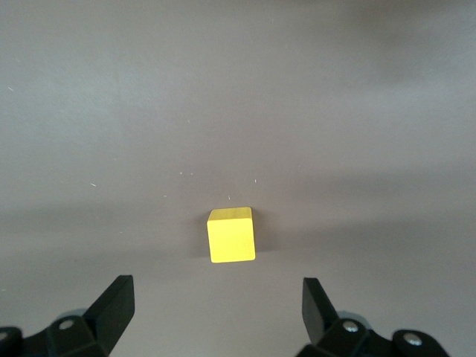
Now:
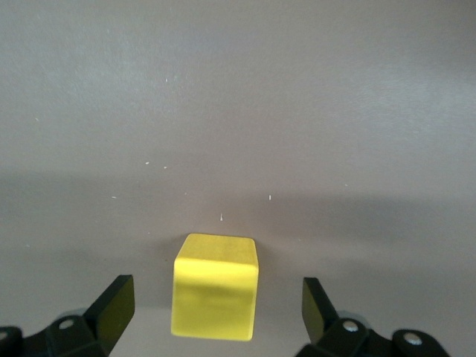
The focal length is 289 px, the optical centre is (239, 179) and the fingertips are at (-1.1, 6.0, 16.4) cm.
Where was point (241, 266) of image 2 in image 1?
[242, 219]
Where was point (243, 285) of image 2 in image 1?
[245, 230]
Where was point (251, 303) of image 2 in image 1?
[251, 238]
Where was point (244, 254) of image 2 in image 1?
[244, 214]
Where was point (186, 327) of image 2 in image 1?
[218, 256]
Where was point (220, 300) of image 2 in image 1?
[234, 240]
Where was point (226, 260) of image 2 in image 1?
[234, 218]
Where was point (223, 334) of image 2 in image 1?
[239, 258]
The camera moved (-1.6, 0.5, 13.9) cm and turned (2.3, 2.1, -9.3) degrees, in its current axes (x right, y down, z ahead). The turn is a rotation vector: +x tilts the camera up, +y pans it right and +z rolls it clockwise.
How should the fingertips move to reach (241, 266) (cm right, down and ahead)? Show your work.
Match in image 1: (242, 219)
Lens distortion: small
Corrected for the turn = (242, 219) rotated by (-2.3, -2.1, 9.3) degrees = (224, 230)
Parallax in y = 230 - 266 = -36 px
Pixels from centre = 230 - 179 = 51 px
Depth = (focal length * move down - pixels from centre * move ahead) / parallax = (289 * 0.5 - 51 * 13.9) / (-36) = (144.5 - 708.9) / (-36) = -564.4 / (-36) = 15.7 cm
Right of the camera = (x - centre x) * depth / focal length = (241 - 239) * 15.7 / 289 = 0.1 cm
Down from the camera = (y - centre y) * depth / focal length = (266 - 179) * 15.7 / 289 = 4.7 cm
Offset = (right, down, depth) - fingertips = (0.1, 4.7, 15.7) - (-1.1, 6.0, 16.4) = (1.2, -1.3, -0.7) cm
Between the fingers? maybe
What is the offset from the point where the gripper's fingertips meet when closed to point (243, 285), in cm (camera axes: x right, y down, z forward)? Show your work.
Match in image 1: (245, 230)
Lens distortion: small
Corrected for the turn = (245, 230) rotated by (-2.3, -2.1, 9.3) degrees = (225, 241)
Parallax in y = 241 - 285 = -44 px
Pixels from centre = 241 - 179 = 62 px
Depth = (focal length * move down - pixels from centre * move ahead) / parallax = (289 * 0.5 - 62 * 13.9) / (-44) = (144.5 - 861.8) / (-44) = -717.3 / (-44) = 16.3 cm
Right of the camera = (x - centre x) * depth / focal length = (243 - 239) * 16.3 / 289 = 0.2 cm
Down from the camera = (y - centre y) * depth / focal length = (285 - 179) * 16.3 / 289 = 6.0 cm
Offset = (right, down, depth) - fingertips = (0.2, 6.0, 16.3) - (-1.1, 6.0, 16.4) = (1.3, 0.0, -0.1) cm
Between the fingers? yes
